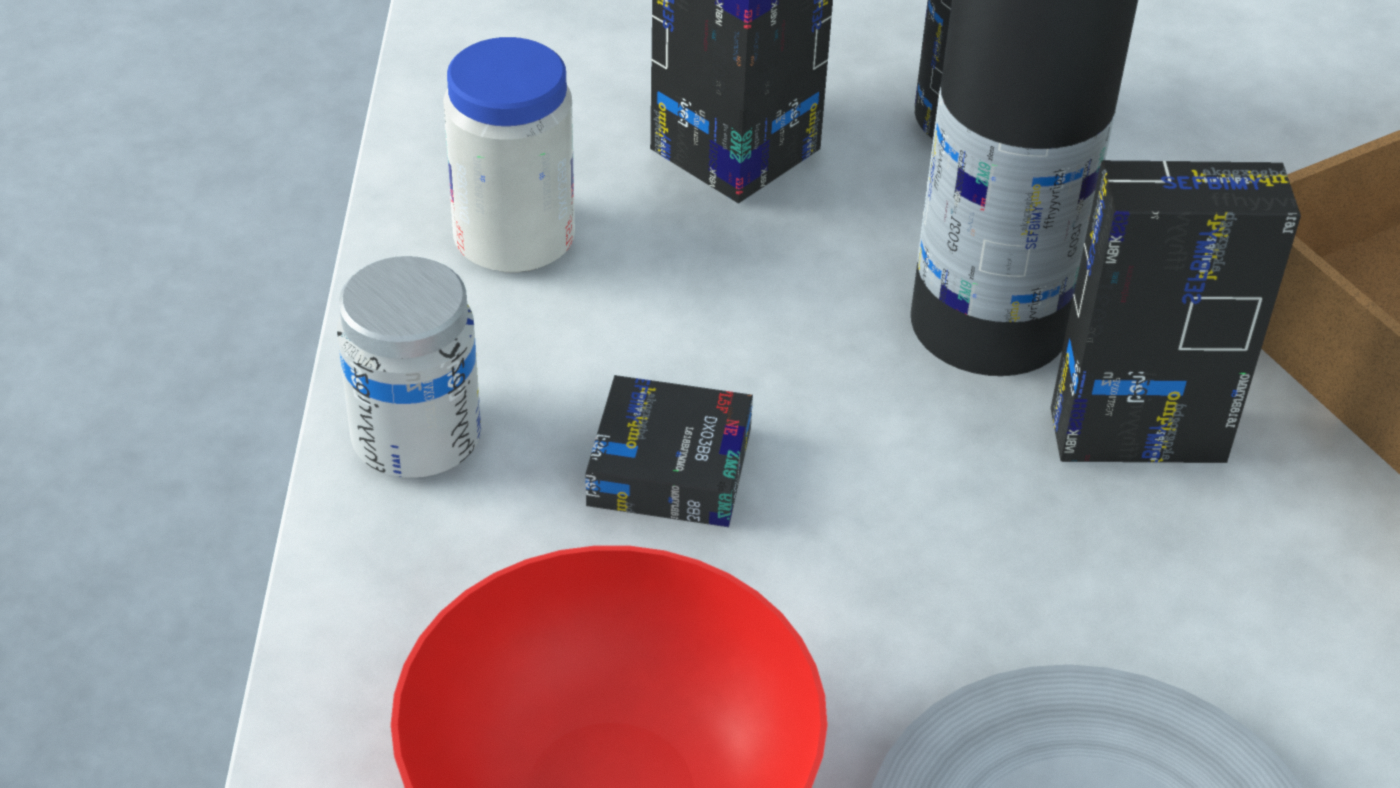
Determine whether point (539, 207) is located at a distance greater than 110 inches from the camera. True or false? Answer: false
Tell me how far into the scene the jar at (409, 366) sits, measured from the camera. (Unit: inches) Answer: 39.5
Give the depth of the box at (1171, 309) relative to the camera. (Unit: inches) Answer: 39.7
Checking: how far is the jar at (409, 366) from point (521, 606) in inches? Answer: 5.3
Give me the range from the camera to point (61, 104). (Unit: inches) Answer: 108.6
